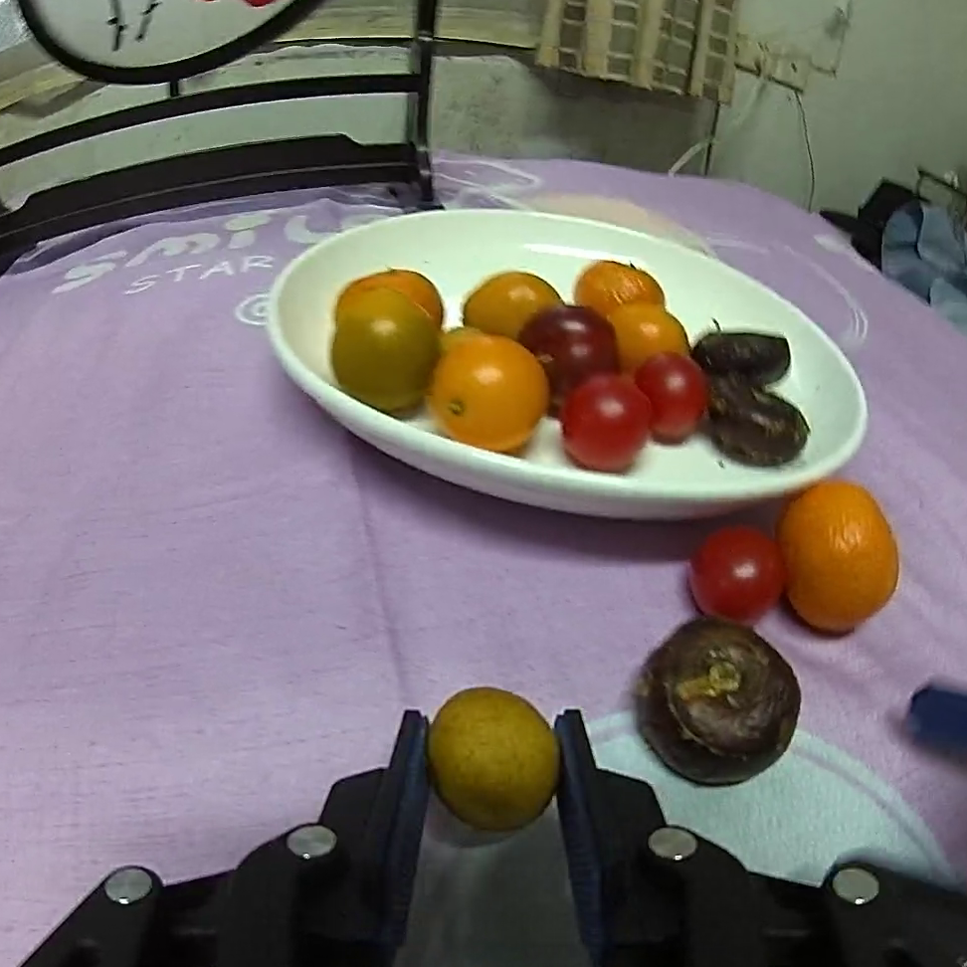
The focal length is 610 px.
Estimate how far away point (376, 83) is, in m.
0.307
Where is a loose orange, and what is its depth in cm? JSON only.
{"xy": [838, 555], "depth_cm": 15.3}
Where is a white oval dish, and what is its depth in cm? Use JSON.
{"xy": [838, 378], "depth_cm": 23.3}
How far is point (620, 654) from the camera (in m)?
0.162
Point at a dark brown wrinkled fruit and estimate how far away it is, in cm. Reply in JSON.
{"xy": [718, 702], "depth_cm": 13.0}
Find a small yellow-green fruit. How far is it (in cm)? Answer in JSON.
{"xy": [491, 757], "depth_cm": 10.4}
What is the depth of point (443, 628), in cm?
16.2
